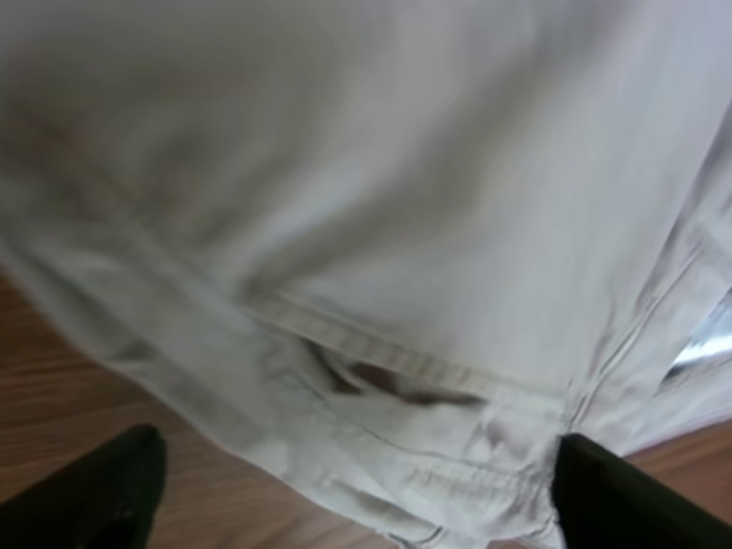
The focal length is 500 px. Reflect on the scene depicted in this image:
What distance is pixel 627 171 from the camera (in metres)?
0.153

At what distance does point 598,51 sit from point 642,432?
19.4cm

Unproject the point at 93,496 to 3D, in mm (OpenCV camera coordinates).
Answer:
(-39, 32, 70)

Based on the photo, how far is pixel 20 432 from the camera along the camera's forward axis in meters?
0.198

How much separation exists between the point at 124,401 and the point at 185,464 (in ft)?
0.134

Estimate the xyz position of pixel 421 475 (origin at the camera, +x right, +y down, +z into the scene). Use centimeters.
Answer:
(2.0, 7.2, 17.8)

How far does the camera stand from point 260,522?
0.784 ft

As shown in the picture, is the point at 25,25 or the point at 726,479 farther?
the point at 726,479

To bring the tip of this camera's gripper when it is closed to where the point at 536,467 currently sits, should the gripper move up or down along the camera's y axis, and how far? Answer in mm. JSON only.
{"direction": "down", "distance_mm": 46}

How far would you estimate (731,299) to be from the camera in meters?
0.210

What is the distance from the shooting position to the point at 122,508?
3.13 inches

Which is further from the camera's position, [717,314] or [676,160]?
[717,314]

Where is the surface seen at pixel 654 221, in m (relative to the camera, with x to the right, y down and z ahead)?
(0.098, -0.018, 0.167)

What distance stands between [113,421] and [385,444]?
0.383 ft

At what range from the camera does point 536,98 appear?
0.457 feet

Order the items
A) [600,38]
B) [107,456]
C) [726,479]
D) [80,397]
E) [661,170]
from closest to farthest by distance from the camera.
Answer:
[107,456] → [600,38] → [661,170] → [80,397] → [726,479]

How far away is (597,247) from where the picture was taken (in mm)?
163

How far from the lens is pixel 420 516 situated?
0.193 m

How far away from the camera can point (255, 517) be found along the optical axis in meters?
0.238

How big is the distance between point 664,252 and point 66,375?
0.231m

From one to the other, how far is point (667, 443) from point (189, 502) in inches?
9.91

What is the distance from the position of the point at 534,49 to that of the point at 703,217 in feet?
0.305

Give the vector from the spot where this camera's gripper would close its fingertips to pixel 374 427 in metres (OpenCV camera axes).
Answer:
(0.004, 0.017, 0.069)

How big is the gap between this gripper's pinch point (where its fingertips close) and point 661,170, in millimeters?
132

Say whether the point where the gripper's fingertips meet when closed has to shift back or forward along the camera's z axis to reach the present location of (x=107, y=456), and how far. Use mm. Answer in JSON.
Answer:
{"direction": "back", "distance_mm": 19}

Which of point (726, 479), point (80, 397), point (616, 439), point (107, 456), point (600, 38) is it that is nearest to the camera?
point (107, 456)

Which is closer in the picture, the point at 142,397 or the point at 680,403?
the point at 142,397
